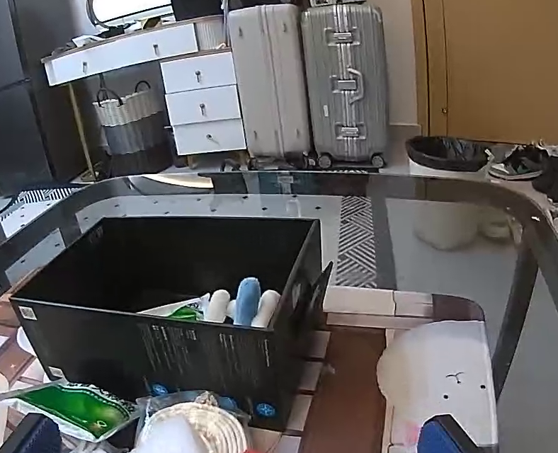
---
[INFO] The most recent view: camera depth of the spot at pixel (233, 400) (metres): 0.22
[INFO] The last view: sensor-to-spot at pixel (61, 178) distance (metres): 2.22
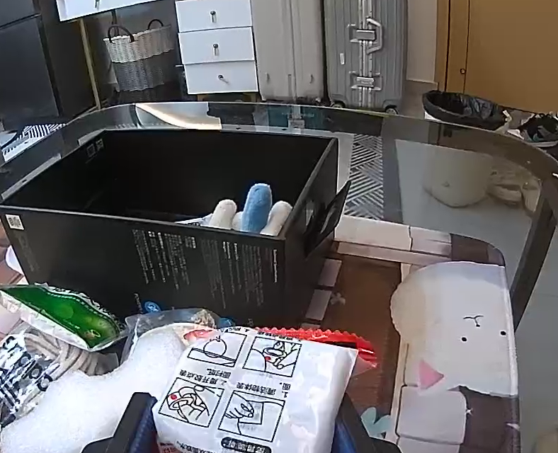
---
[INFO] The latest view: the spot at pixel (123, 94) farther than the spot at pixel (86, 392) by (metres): 1.92
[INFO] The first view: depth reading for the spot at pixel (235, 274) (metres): 0.32
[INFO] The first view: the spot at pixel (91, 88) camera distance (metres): 2.27
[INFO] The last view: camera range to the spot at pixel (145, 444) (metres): 0.09
